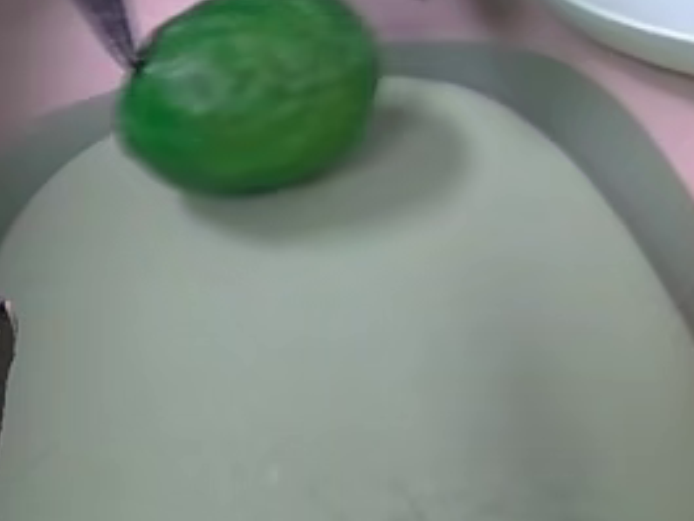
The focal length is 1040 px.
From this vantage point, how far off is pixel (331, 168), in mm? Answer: 295 mm
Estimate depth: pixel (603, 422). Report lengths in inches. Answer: 9.0 in
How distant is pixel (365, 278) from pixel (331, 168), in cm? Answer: 4.4 cm
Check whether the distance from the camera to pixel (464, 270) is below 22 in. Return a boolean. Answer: true
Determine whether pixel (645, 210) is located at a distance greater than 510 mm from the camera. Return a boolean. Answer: false
